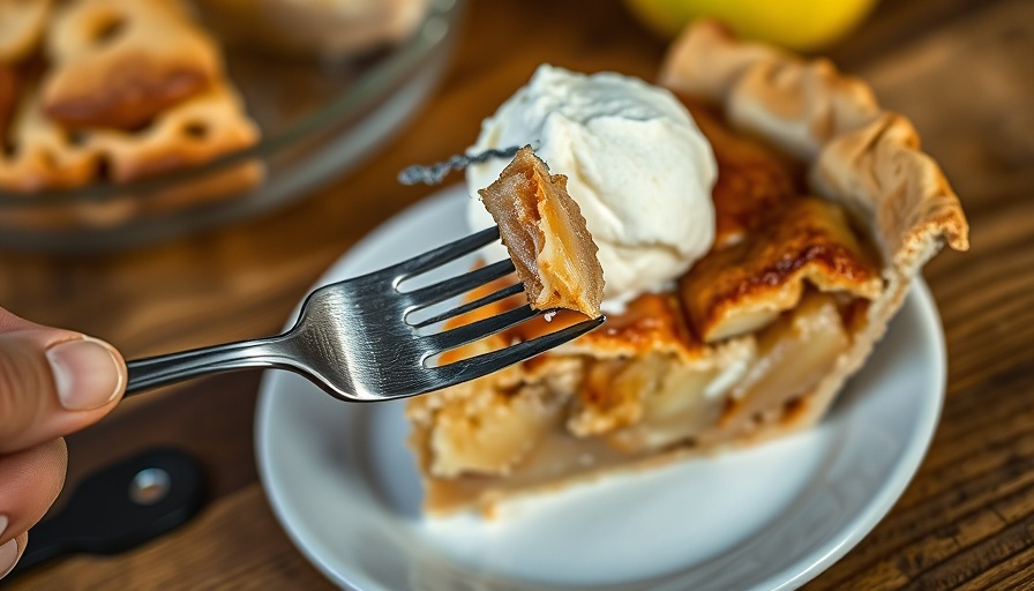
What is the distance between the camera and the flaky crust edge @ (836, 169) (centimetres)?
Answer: 41.3 centimetres
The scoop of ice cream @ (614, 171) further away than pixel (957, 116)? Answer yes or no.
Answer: no
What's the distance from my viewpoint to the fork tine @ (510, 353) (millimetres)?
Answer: 359 millimetres
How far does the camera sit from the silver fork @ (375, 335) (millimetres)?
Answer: 359 millimetres
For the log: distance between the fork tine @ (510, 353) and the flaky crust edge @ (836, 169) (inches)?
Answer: 4.2 inches
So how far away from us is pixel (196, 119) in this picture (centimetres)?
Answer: 49.4 centimetres
